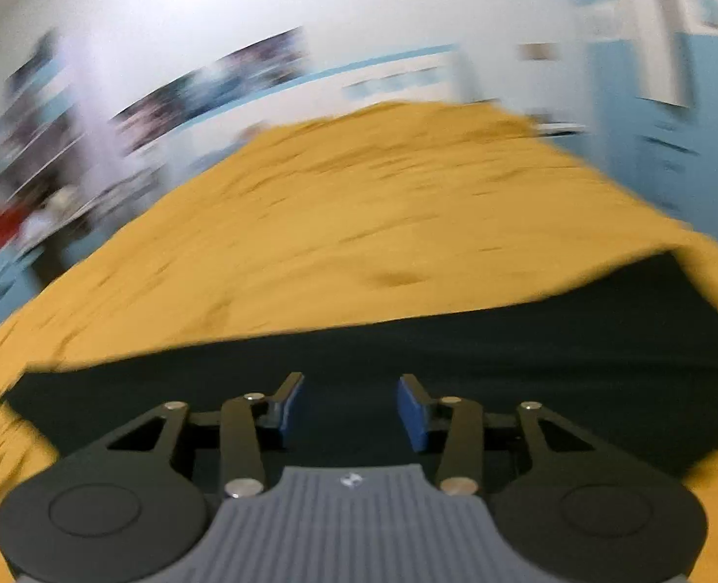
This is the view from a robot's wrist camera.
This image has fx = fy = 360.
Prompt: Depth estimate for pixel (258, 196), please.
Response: 42.4 in

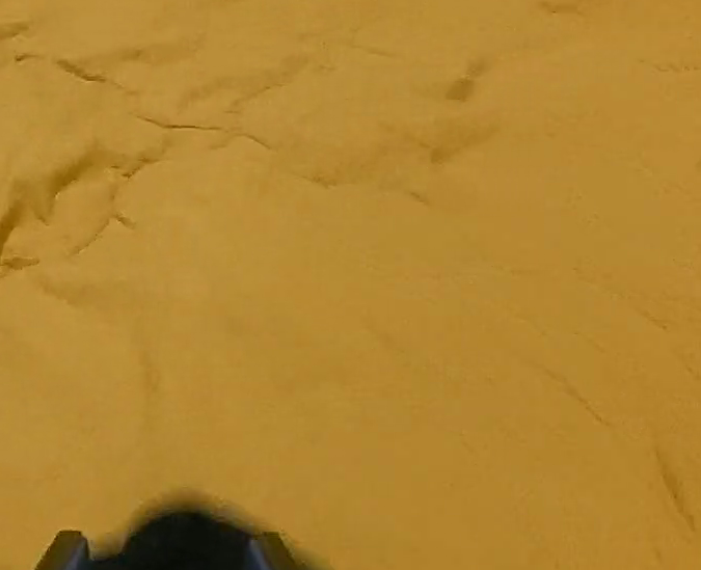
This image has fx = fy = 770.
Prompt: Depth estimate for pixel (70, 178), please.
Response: 14.8 in

